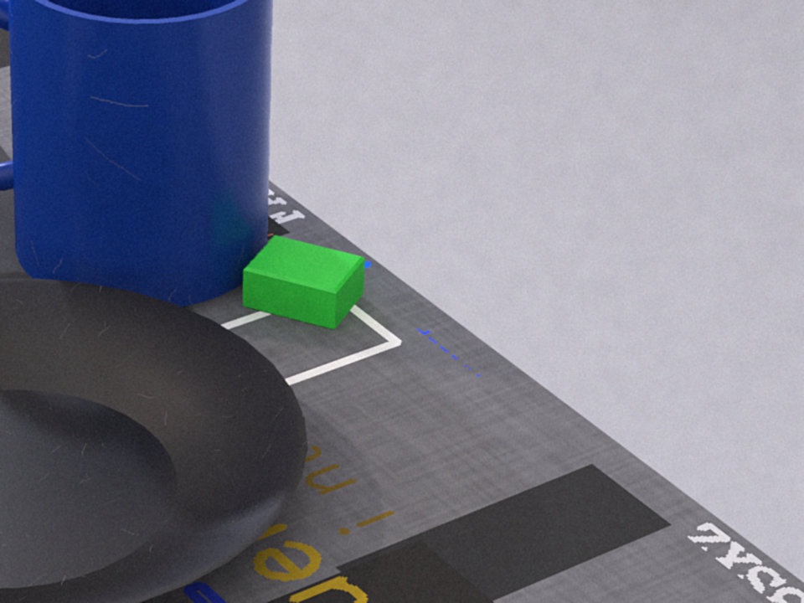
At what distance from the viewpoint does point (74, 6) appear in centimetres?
106.9

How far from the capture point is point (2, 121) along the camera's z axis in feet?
3.801

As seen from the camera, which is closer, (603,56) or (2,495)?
(2,495)

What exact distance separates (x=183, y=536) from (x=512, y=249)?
1800mm

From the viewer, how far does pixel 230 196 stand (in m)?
1.037

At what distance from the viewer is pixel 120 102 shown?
1002 mm

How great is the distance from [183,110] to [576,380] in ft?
5.084

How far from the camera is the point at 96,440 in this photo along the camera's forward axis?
974 mm

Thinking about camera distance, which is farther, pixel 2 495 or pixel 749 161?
pixel 749 161

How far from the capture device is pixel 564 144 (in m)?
2.881

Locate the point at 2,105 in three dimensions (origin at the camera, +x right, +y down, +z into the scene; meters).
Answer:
(-0.154, -0.075, 1.169)

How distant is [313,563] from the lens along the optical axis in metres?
0.930

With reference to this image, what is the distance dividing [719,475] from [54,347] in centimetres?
147.4

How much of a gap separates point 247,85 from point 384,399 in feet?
0.381

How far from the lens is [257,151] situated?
3.421ft

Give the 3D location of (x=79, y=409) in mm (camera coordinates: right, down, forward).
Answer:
(-105, 35, 988)

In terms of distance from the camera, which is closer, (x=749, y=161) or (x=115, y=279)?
(x=115, y=279)
